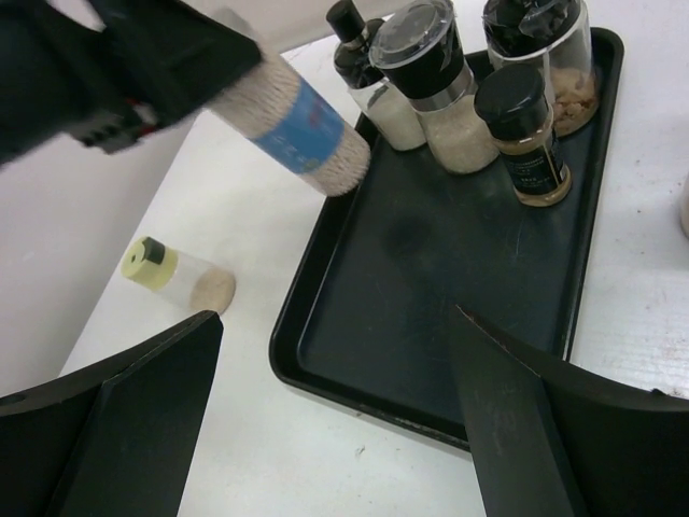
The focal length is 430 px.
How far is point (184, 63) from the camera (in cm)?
21.4
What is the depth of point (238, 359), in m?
0.430
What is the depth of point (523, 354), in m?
0.096
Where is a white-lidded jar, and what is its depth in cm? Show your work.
Position in the image: (187, 280)
Endpoints: (125, 254), (231, 300)
Apparent span = sqrt((231 - 125)**2 + (300 - 254)**2) = 116 px
Physical span ~ 11.8 cm
Distance = focal length * physical span / apparent span = 430 * 11.8 / 116 = 43.7 cm
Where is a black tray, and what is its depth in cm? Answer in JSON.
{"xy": [426, 239], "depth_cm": 36.5}
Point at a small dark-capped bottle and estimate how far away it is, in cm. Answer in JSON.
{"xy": [515, 110], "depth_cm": 24.2}
